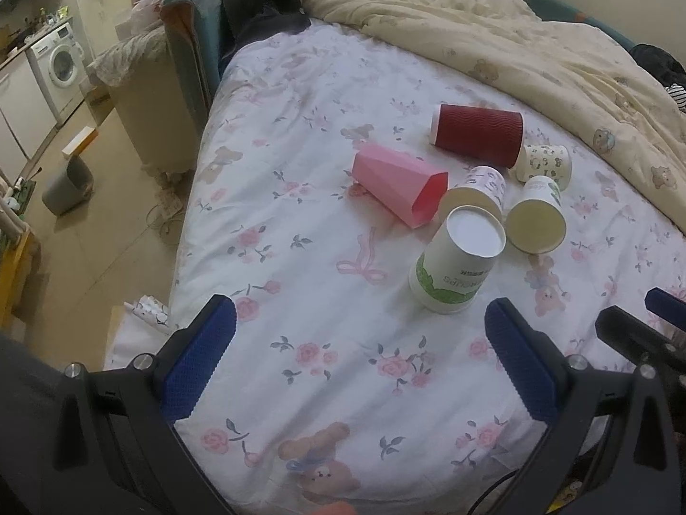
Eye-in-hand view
the pink faceted cup at pixel (397,187) est. width:
6 cm
depth at the cream bear-print duvet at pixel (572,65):
57 cm
farther object (the dark red ribbed cup at pixel (477,134) | the pink faceted cup at pixel (397,187)):
the dark red ribbed cup
estimated 3D distance, the pink faceted cup at pixel (397,187) to the dark red ribbed cup at pixel (477,134):
16 cm
the pink faceted cup at pixel (397,187) length:
10 cm
